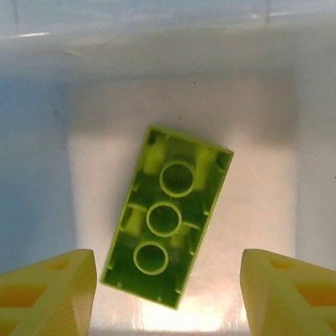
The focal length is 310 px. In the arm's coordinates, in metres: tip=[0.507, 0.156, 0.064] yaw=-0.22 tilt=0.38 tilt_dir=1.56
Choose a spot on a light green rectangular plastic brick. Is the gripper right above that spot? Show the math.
Light green rectangular plastic brick: pixel (166, 217)
Where the gripper would land: (172, 236)
Gap right in the image ≈ -0.003 m
Gap up in the image ≈ 0.007 m
Image right, in the arm's axes = (cos(yaw), sin(yaw)) = (cos(-0.22), sin(-0.22)) = (0.976, -0.218)
Image up, in the arm's axes = (-sin(yaw), cos(yaw)) = (0.218, 0.976)
Move = gap right × image right + gap up × image up = -0.003 × (0.976, -0.218) + 0.007 × (0.218, 0.976) = (-0.001, 0.007) m
New position = tip + move = (0.507, 0.156) + (-0.001, 0.007) = (0.506, 0.163) m
Length of the move = √((-0.001)² + 0.007²) = 0.007 m
Lined up (within 0.02 m)? 0.007 < 0.02, so yes
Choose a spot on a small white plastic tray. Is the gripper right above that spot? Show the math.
Small white plastic tray: pixel (146, 26)
Where the gripper would land: (172, 236)
Gap right in the image ≈ 0.000 m
Gap up in the image ≈ 0.060 m
Image right, in the arm's axes = (cos(yaw), sin(yaw)) = (cos(-0.22), sin(-0.22)) = (0.976, -0.218)
Image up, in the arm's axes = (-sin(yaw), cos(yaw)) = (0.218, 0.976)
Move = gap right × image right + gap up × image up = 0.000 × (0.976, -0.218) + 0.060 × (0.218, 0.976) = (0.013, 0.059) m
New position = tip + move = (0.507, 0.156) + (0.013, 0.059) = (0.520, 0.215) m
Length of the move = √(0.013² + 0.059²) = 0.060 m
Lined up (within 0.02 m)? 0.060 ≥ 0.02, so no
